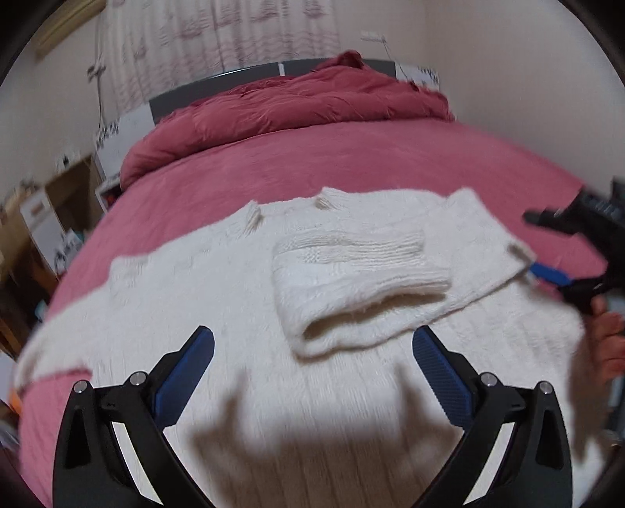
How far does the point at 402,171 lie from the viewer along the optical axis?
1.298 feet

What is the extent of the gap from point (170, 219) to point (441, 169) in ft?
1.671

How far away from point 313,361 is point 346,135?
2.191 ft

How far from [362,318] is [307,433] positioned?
0.087 m

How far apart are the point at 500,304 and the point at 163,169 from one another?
0.957 meters

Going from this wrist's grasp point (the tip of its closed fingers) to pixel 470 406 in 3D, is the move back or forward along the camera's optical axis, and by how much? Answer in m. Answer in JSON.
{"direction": "back", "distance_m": 0.076}

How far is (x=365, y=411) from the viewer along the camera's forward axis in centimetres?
12.4

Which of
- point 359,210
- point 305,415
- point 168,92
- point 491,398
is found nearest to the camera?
point 491,398

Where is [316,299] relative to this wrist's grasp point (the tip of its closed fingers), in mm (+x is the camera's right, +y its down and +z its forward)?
(3, -10, 24)

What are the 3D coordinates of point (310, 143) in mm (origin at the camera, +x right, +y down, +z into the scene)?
(-7, -327, 609)

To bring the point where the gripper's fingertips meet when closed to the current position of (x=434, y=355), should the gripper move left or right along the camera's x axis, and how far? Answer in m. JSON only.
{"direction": "right", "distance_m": 0.050}

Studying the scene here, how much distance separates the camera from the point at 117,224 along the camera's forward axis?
15.86 inches

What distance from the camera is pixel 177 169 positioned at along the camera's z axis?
638 mm

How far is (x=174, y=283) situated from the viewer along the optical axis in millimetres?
216

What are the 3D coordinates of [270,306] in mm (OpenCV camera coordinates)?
(-34, 35, 187)

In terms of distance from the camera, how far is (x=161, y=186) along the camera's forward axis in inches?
20.62

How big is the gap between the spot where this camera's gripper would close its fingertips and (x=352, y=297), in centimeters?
3.5

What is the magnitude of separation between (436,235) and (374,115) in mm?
955

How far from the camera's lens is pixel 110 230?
0.389 meters

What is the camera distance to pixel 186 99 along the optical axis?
117.0 centimetres

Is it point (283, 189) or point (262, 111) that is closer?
point (283, 189)

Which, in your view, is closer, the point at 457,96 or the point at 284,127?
the point at 284,127

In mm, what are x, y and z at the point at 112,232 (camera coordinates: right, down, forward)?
(-430, -63, 380)

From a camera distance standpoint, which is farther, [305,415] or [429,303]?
[429,303]

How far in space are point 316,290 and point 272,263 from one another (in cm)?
7.4

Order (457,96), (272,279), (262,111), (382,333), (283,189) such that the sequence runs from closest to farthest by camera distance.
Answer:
(382,333), (272,279), (283,189), (262,111), (457,96)

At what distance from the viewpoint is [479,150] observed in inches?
20.31
